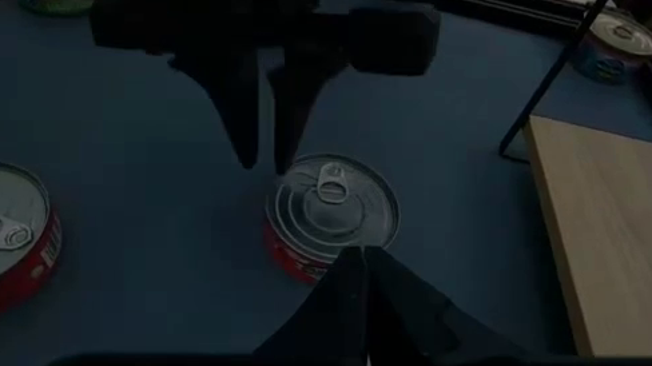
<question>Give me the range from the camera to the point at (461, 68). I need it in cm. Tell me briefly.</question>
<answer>The distance between the lens and the point at (461, 68) is 46.5cm.</answer>
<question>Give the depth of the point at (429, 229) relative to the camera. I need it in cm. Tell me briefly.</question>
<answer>The point at (429, 229) sits 31.7cm from the camera.</answer>
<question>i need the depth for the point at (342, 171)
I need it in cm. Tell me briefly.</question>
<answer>The distance between the lens and the point at (342, 171) is 28.8cm.</answer>
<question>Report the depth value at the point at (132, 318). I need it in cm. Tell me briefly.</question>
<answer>Relative to the camera, the point at (132, 318) sits at a depth of 23.6cm.</answer>
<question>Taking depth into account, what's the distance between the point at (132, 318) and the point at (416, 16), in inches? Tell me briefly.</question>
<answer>Going straight from the point at (132, 318) to the point at (416, 16) covers 8.3in.</answer>
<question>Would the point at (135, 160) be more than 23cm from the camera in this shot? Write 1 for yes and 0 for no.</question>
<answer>1</answer>
